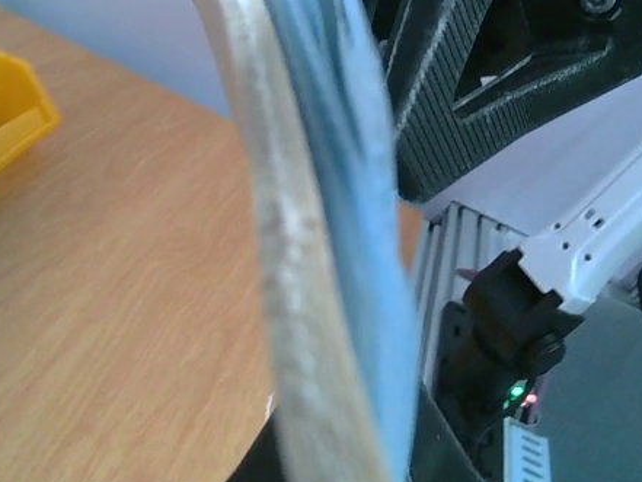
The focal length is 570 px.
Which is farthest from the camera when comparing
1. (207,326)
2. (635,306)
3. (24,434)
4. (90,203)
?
(635,306)

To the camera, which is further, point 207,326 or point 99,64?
point 99,64

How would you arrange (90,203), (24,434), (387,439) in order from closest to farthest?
(387,439)
(24,434)
(90,203)

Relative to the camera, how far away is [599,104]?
26.15 inches

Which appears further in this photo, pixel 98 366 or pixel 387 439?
pixel 98 366

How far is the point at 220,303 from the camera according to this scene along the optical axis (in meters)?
0.523

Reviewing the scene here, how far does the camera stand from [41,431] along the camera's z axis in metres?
0.393

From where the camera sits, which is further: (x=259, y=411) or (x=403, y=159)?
(x=259, y=411)

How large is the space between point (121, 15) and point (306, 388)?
801 mm

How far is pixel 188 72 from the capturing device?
2.551 feet

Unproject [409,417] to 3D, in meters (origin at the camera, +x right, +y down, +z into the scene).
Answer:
(0.012, 0.023, 0.075)

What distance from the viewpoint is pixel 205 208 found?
0.607m

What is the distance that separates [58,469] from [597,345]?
1.848 ft

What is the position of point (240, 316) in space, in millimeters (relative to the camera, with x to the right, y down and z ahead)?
(-71, 66, 520)

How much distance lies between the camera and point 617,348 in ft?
2.199

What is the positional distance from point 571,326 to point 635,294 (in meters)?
0.391

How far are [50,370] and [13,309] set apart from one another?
0.204ft

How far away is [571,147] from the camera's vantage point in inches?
27.79

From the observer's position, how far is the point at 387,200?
0.085 meters

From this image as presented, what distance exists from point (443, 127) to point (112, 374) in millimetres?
406

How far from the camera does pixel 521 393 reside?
51.0 cm

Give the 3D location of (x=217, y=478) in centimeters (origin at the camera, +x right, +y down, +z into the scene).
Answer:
(-7.1, 16.3, 41.1)

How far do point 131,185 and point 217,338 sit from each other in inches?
7.92
